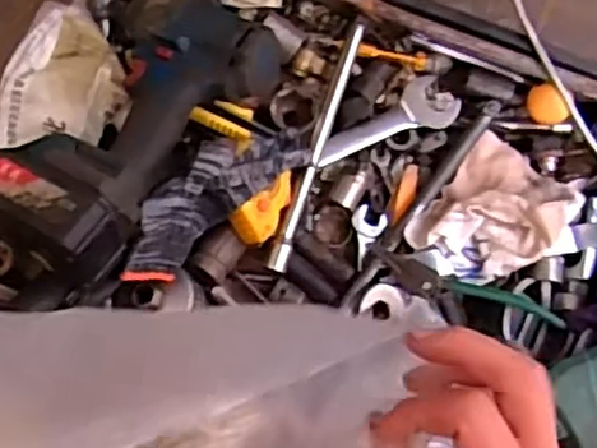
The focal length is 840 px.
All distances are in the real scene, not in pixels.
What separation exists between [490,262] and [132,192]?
296mm

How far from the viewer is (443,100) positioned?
0.741 m

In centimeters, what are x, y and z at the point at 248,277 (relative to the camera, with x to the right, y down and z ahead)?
(-4.2, 4.5, 70.0)

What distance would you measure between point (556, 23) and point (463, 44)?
2.747 feet

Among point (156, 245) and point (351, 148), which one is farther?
point (351, 148)

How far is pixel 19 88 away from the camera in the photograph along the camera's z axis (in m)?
0.623

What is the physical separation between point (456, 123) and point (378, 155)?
0.073m

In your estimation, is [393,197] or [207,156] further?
[393,197]

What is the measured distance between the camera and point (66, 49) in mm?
631

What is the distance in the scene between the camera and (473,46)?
709 mm

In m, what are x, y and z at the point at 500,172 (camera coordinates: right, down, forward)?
(0.176, -0.044, 0.732)

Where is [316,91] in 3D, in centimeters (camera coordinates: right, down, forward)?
(1.6, -11.7, 73.7)

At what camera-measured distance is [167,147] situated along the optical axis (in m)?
0.639

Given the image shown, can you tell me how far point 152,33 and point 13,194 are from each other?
17.3cm

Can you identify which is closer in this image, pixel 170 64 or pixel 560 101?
pixel 170 64

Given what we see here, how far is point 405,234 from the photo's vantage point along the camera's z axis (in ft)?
2.302

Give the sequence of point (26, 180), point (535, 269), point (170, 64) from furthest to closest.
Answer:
1. point (535, 269)
2. point (170, 64)
3. point (26, 180)

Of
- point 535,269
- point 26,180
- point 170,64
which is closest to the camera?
point 26,180

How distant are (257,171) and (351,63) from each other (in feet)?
0.488

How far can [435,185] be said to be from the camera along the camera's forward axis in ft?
2.366

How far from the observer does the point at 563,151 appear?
0.751 m

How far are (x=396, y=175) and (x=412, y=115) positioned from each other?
55 millimetres

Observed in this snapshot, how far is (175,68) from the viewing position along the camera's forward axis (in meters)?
0.649
